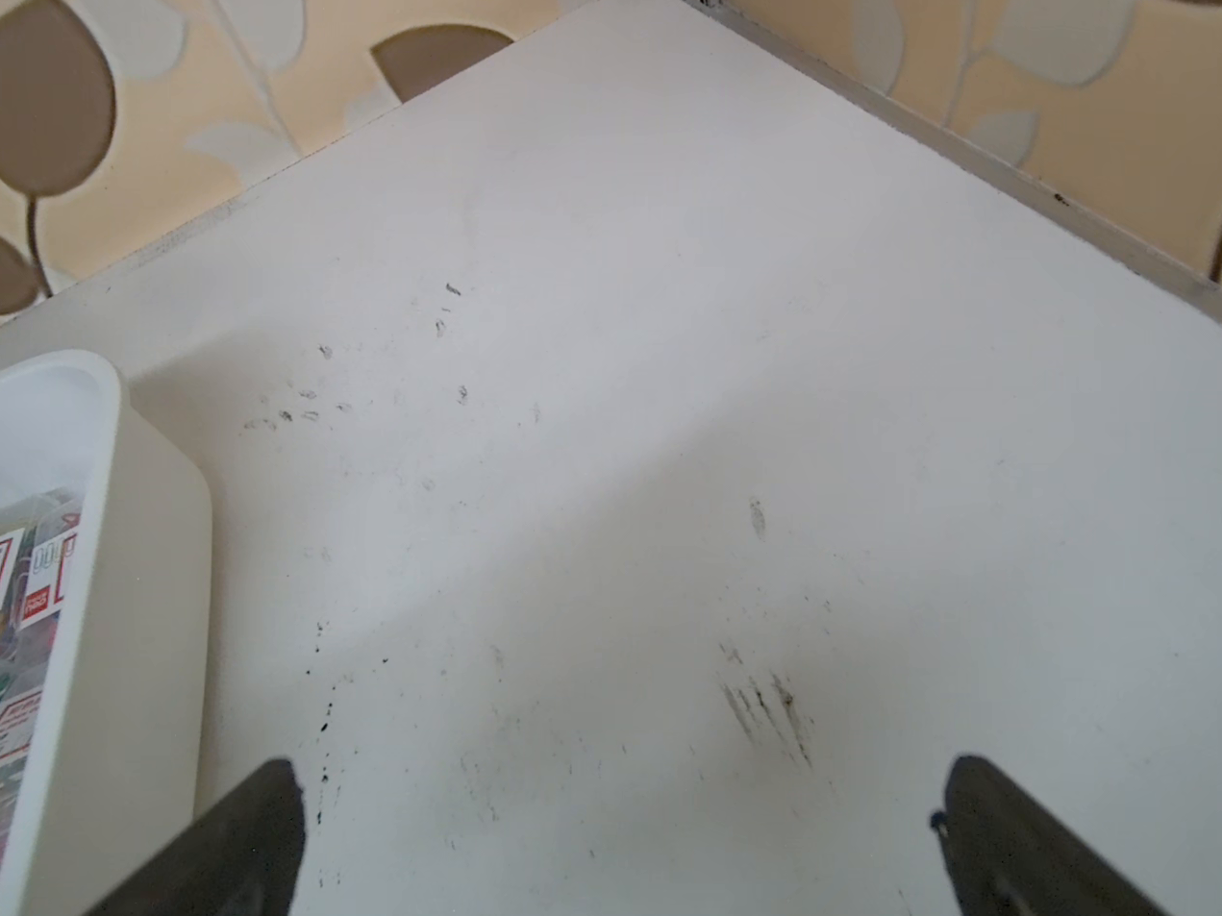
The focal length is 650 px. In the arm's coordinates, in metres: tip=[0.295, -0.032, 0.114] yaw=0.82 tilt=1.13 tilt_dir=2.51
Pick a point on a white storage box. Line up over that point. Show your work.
White storage box: pixel (35, 431)
Going straight down, the gripper lands at: (715, 875)
Gap right in the image: about -0.271 m
Gap up in the image: about 0.150 m
Image right, in the arm's axes = (cos(yaw), sin(yaw)) = (cos(0.82), sin(0.82)) = (0.682, 0.731)
Image up, in the arm's axes = (-sin(yaw), cos(yaw)) = (-0.731, 0.682)
Move = gap right * image right + gap up * image up = -0.271 * (0.682, 0.731) + 0.150 * (-0.731, 0.682) = (-0.294, -0.096) m
New position = tip + move = (0.295, -0.032) + (-0.294, -0.096) = (0.001, -0.128) m
Distance to move = sqrt((-0.294)^2 + (-0.096)^2) = 0.309 m
Lined up before moving (within 0.02 m)? 0.309 >= 0.02, so no
